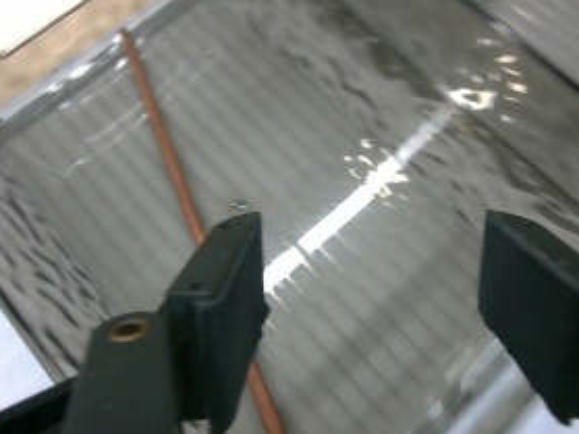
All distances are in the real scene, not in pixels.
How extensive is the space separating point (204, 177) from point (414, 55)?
0.385ft

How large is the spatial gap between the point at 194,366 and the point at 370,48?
0.526 ft

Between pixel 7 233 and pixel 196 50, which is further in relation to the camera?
pixel 196 50

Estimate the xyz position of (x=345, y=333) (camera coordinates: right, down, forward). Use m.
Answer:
(0.026, 0.053, 0.203)

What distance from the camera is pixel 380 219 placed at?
0.712 ft

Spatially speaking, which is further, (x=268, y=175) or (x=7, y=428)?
(x=268, y=175)

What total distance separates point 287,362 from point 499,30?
0.161 metres

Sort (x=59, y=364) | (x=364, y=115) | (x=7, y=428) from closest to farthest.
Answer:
1. (x=7, y=428)
2. (x=59, y=364)
3. (x=364, y=115)

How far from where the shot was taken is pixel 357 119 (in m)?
0.228

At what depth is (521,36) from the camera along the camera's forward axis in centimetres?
23.7

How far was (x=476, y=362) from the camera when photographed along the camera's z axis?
193 millimetres

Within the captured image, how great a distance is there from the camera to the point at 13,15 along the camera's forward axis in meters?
0.225

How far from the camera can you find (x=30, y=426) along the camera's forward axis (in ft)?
0.211

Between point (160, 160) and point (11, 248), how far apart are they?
0.266 ft

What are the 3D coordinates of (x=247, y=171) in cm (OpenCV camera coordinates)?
(-2.0, -2.3, 23.2)

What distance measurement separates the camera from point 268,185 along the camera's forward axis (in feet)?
0.750

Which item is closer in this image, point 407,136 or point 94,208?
point 407,136

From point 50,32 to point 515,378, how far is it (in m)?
0.281

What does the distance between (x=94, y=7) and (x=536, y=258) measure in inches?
9.95

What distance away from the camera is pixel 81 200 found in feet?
0.781

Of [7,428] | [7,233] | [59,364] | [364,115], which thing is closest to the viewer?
[7,428]

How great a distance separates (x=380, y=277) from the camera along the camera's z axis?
0.209 meters

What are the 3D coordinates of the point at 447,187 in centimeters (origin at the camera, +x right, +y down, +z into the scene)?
(7.4, -1.4, 20.3)
